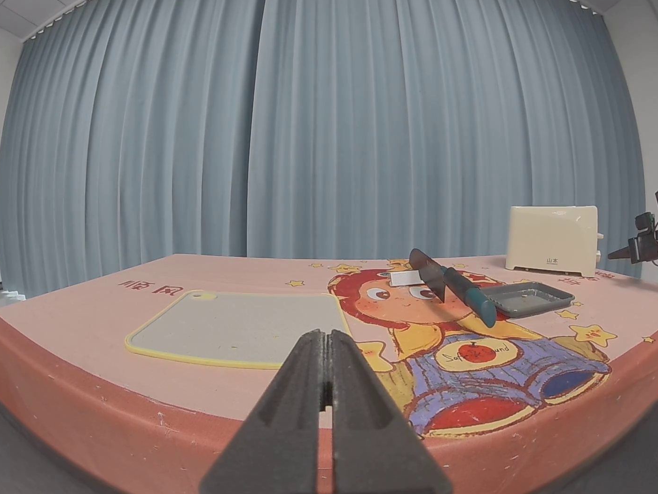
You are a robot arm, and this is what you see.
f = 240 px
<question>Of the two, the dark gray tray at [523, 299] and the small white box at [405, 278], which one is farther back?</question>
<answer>small white box</answer>
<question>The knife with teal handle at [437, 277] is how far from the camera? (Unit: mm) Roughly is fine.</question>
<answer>363</answer>
